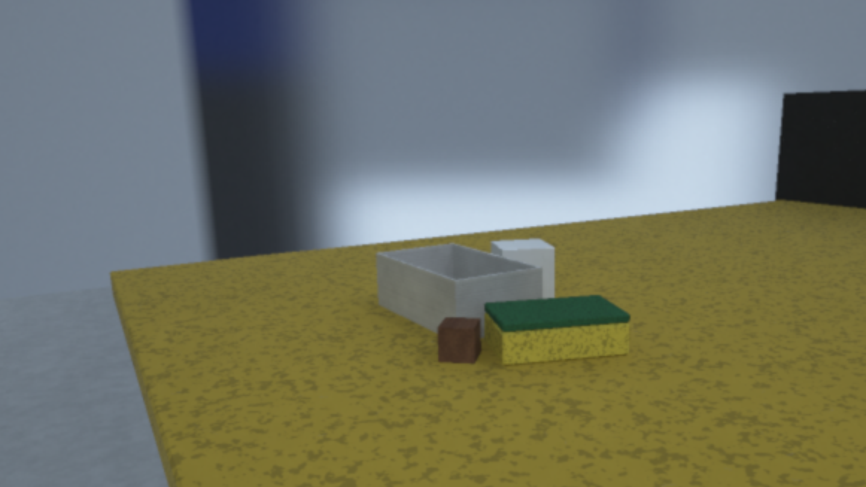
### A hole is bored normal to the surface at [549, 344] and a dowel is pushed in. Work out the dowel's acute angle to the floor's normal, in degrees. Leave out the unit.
90

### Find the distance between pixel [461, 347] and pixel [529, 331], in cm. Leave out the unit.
4.6

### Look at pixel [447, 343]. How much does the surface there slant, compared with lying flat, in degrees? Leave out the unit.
90

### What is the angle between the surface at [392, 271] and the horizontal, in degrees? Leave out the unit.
90

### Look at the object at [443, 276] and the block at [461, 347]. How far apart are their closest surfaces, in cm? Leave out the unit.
1.8

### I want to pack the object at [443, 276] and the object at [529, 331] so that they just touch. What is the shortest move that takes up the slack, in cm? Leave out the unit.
1.0

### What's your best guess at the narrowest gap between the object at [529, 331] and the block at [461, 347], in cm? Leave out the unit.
0.7

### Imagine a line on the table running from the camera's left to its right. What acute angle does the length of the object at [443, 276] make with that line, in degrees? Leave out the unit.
61

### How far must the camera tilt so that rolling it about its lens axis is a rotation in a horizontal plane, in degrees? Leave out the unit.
80

